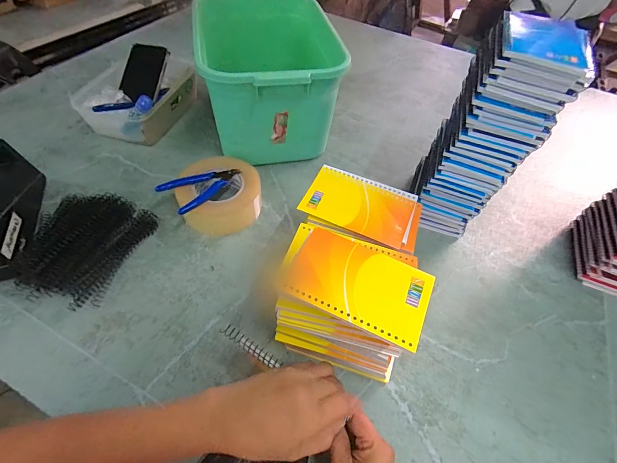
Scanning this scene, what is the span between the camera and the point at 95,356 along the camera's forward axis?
0.40 m

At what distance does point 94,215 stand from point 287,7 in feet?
1.94

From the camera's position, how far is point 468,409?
0.38 metres

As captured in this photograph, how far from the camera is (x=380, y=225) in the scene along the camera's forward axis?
1.261 feet

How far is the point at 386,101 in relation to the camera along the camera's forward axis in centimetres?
80.8

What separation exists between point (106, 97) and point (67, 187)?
19.6 centimetres

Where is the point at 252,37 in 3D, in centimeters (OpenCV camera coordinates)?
(-12.7, -43.8, 71.7)

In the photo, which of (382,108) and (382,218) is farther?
(382,108)

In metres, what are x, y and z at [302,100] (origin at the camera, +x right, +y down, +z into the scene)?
(-0.010, -0.215, 0.522)

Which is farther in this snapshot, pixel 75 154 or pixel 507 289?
pixel 75 154

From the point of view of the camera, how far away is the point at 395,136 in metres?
0.71

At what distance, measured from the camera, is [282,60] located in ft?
2.55

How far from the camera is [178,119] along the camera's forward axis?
0.68 meters

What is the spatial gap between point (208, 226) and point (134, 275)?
0.413ft

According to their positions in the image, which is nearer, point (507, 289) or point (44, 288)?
point (44, 288)

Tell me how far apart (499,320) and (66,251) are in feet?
2.06

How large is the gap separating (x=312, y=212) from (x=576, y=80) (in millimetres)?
309

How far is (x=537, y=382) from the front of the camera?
40.7 centimetres

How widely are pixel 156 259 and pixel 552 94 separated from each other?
553 mm

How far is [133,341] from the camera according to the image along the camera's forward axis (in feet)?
1.35

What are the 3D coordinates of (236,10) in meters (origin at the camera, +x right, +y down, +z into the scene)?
(-0.151, -0.462, 0.666)

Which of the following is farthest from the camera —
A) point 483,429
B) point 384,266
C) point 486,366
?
point 486,366

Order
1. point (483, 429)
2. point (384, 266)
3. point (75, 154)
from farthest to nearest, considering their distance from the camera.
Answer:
point (75, 154) → point (483, 429) → point (384, 266)
